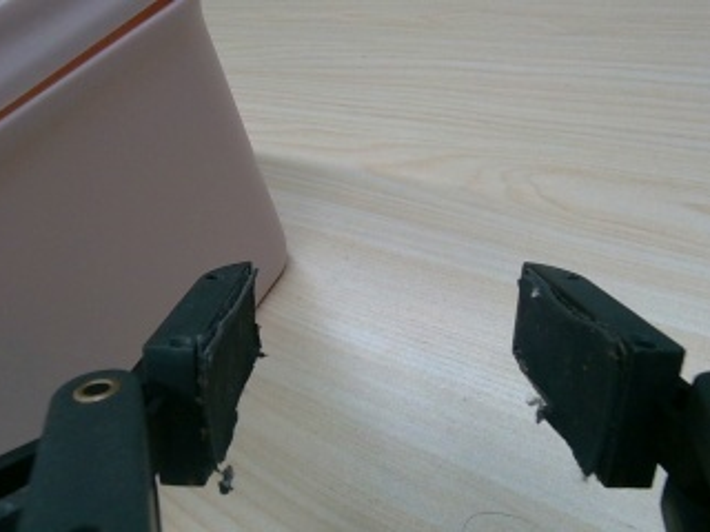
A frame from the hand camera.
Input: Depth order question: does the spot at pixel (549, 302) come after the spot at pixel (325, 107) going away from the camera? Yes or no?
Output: no
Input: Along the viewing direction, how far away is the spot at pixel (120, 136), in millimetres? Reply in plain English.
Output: Somewhere near 131 millimetres.
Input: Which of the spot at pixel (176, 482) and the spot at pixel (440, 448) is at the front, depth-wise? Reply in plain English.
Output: It looks like the spot at pixel (176, 482) is nearer.
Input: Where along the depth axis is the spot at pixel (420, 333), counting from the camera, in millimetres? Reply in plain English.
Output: Around 200 millimetres.
